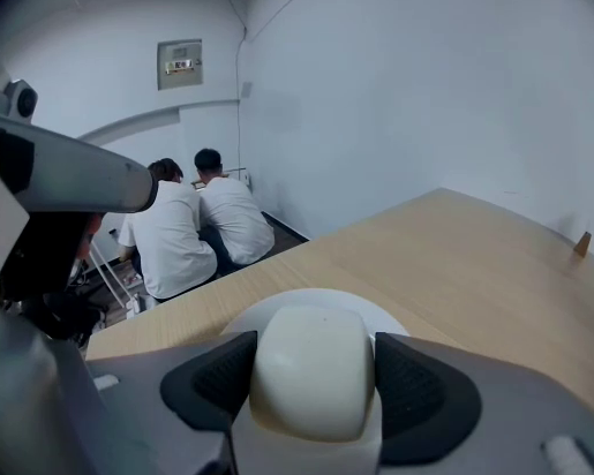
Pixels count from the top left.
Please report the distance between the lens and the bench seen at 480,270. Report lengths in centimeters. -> Roughly 16.8 cm from the viewpoint.
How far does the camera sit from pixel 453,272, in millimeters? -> Approximately 177 mm.
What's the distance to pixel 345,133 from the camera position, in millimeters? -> Estimated at 826 mm.
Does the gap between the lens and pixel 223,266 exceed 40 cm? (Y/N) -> Y.
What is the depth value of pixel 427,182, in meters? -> Maybe 0.579 m.
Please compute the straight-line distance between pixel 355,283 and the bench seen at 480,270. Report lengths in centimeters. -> I get 19.3 cm.
